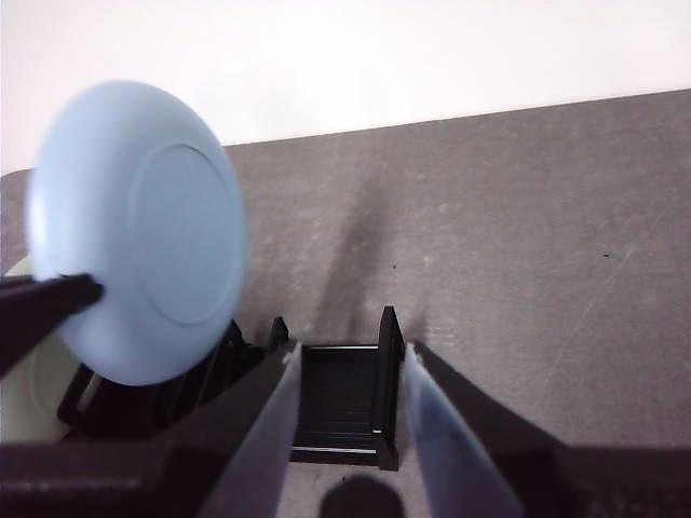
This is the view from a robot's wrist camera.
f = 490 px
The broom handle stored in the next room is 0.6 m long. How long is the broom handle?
0.6 m

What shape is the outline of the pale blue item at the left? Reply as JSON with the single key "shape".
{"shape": "round"}

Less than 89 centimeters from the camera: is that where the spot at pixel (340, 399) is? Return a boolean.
True

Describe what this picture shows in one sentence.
A wrist or gripper camera looks down on a dark grey-brown surface, where a light blue plate is held by a dark gripper above a black rack, with a pale dish partly visible behind it.

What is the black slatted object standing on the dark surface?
A dish rack

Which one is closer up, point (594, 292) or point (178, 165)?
Point (178, 165)

